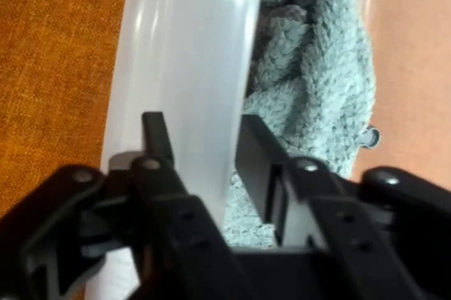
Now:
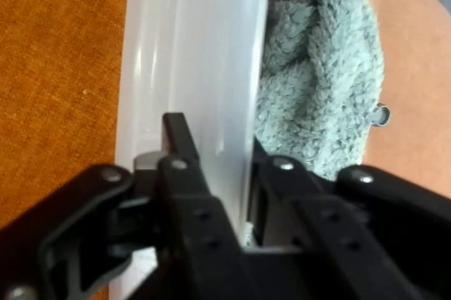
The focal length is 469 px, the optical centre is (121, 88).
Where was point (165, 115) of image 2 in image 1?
moved
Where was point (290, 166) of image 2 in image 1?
on the gripper
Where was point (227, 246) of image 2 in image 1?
on the gripper
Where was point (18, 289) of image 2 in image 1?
on the gripper
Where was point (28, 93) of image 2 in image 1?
hidden
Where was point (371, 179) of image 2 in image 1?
on the gripper
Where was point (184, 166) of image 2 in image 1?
on the gripper
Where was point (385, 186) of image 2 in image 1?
on the gripper
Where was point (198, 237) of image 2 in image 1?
on the gripper
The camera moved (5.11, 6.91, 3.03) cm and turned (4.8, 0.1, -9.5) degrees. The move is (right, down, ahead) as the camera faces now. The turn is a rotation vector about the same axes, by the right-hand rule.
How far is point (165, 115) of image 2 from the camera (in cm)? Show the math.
Match in image 1: it moved, so can't triangulate
Estimated depth: about 16.6 cm
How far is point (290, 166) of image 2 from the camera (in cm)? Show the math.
Match in image 1: it moves with the camera, so can't triangulate
Estimated depth: about 12.8 cm
